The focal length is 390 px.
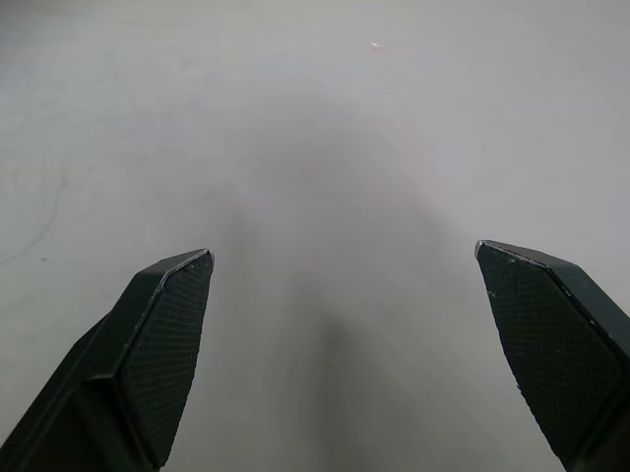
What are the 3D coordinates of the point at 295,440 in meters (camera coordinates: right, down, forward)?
(-0.004, 0.054, 0.101)

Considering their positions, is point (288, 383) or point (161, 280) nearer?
point (161, 280)

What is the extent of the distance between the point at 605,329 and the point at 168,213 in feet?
0.457

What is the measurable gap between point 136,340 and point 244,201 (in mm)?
100

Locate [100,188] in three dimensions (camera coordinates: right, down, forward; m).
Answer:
(-0.087, -0.020, 0.162)

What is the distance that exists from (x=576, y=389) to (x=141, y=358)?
72 millimetres

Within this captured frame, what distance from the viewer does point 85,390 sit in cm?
5.5

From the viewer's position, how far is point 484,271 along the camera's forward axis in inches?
3.82

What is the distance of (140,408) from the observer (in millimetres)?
62

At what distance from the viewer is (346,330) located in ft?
0.407

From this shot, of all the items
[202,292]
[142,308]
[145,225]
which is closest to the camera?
[142,308]

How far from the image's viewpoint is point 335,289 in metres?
0.133

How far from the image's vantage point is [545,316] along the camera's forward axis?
0.072 meters

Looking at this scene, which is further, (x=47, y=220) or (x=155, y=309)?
(x=47, y=220)

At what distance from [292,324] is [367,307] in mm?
25

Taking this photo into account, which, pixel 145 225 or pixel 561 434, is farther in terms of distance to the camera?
pixel 145 225

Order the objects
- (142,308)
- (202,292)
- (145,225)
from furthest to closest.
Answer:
1. (145,225)
2. (202,292)
3. (142,308)

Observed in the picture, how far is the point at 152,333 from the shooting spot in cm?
6.6

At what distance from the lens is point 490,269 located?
3.71 inches

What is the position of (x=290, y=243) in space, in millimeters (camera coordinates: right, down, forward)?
(-7, 3, 145)

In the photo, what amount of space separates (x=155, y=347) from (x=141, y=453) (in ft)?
0.057

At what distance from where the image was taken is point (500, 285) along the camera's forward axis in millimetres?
90
